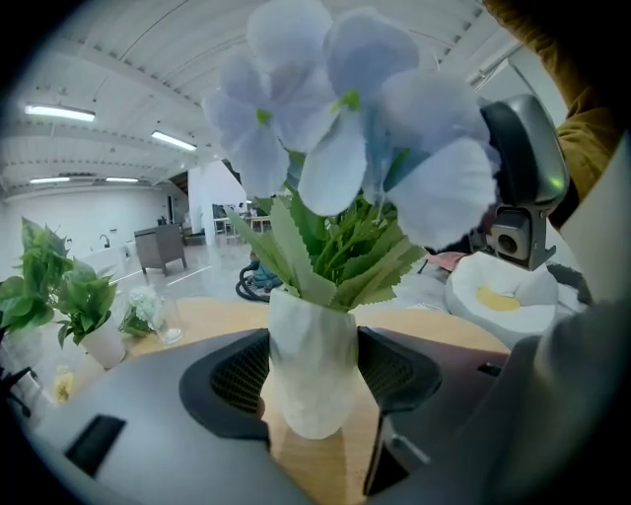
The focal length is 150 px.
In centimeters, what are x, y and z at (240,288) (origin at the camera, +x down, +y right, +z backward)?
(36.0, -79.2, -146.3)

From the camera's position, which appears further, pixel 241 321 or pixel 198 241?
pixel 198 241

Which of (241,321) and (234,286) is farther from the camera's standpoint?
(234,286)

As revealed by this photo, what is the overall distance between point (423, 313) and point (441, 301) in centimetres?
118.3

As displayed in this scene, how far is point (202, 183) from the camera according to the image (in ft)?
12.68

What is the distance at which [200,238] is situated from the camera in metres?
4.29

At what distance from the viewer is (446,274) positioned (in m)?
1.63

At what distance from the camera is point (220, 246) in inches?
150.97

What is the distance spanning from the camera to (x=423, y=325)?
0.29 m

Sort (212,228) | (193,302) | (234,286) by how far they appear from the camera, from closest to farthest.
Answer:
1. (193,302)
2. (234,286)
3. (212,228)

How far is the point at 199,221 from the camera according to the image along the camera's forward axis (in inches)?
173.02

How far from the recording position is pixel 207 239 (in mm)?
4153

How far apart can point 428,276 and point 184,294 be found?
9.505 ft

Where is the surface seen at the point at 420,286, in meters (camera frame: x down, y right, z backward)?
(0.347, 1.145, -1.402)

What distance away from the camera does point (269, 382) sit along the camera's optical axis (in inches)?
7.60

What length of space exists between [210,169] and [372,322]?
5908 millimetres

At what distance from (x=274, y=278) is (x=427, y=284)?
168.8 centimetres
